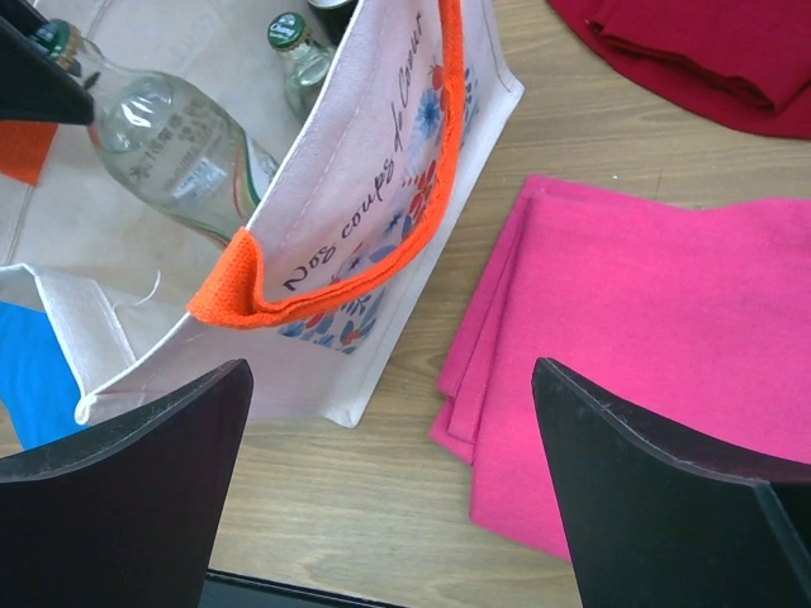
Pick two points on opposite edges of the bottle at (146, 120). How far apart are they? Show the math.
True size ≈ 5.6 cm
Edge pixels: (108, 169), (178, 79)
Size in the image = sqrt((178 - 108)^2 + (169 - 79)^2) = 114 px
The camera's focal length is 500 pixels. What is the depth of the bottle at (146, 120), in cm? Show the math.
Depth = focal length * true size / size in the image = 500 * 5.6 / 114 = 24.6 cm
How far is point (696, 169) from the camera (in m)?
0.394
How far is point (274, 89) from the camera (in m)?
0.399
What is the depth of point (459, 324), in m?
0.415
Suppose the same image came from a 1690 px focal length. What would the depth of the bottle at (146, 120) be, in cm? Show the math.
Depth = focal length * true size / size in the image = 1690 * 5.6 / 114 = 83.0 cm
